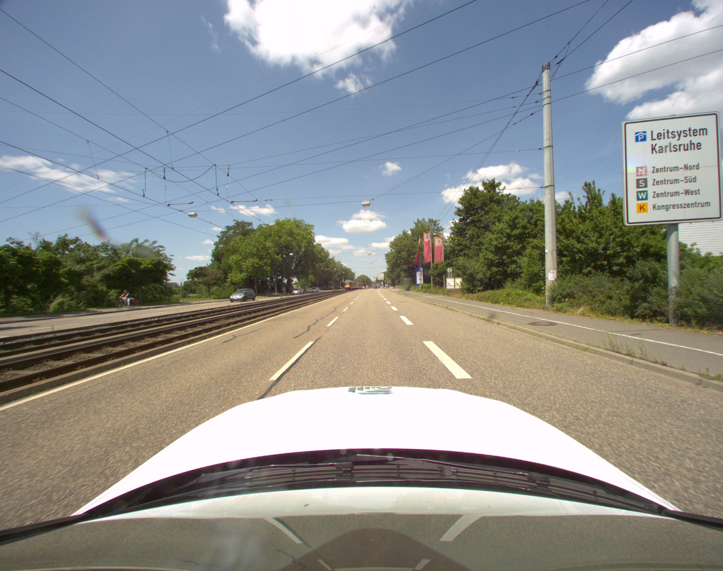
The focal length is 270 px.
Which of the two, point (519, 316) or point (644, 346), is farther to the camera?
point (519, 316)

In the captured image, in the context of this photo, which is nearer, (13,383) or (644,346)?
(13,383)

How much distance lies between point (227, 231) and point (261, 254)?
14056 millimetres

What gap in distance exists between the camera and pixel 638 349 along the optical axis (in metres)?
5.40

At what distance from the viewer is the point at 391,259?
54.9 meters

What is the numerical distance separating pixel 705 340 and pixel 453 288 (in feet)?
72.4

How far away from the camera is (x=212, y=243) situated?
5819 cm

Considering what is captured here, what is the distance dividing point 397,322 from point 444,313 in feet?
12.9

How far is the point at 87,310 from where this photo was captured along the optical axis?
22.9 metres

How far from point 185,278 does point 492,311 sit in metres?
41.4

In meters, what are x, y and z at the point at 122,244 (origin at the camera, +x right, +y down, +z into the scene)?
(-38.29, -6.11, 42.42)

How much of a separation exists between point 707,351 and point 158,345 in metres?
12.4

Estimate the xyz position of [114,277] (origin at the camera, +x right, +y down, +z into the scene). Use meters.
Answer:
(-25.27, -0.59, 27.08)

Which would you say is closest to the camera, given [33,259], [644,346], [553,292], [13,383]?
[13,383]

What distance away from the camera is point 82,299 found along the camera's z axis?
24086mm

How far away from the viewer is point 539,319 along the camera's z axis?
9671 mm

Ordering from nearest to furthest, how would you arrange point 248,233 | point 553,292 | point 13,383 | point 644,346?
point 13,383
point 644,346
point 553,292
point 248,233

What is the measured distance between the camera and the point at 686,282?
23.8ft

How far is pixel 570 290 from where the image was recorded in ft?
37.8

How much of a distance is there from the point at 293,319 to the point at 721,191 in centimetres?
1479

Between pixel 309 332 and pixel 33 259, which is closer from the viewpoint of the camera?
pixel 309 332

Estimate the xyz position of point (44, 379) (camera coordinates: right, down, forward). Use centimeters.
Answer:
(-500, 146, 420)

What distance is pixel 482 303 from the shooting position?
57.5ft
